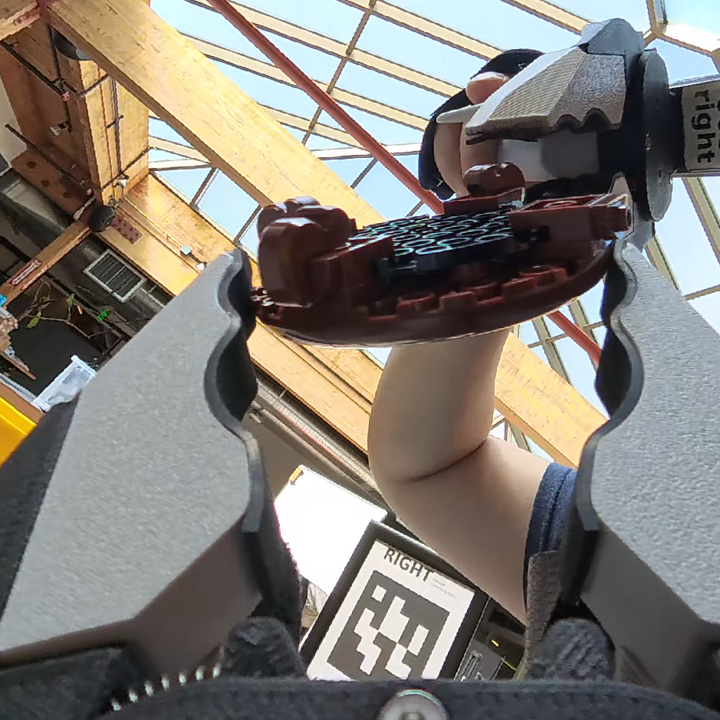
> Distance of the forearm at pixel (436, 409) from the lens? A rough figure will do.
The forearm at pixel (436, 409) sits about 17 in away.
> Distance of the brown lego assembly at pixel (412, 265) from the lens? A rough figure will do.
The brown lego assembly at pixel (412, 265) sits about 5 in away.
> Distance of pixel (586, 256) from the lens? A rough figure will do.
Pixel (586, 256) sits about 5 in away.
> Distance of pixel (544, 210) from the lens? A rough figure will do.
Pixel (544, 210) sits about 5 in away.
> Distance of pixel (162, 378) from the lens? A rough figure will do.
Pixel (162, 378) sits about 4 in away.
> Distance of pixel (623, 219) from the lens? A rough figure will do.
Pixel (623, 219) sits about 5 in away.
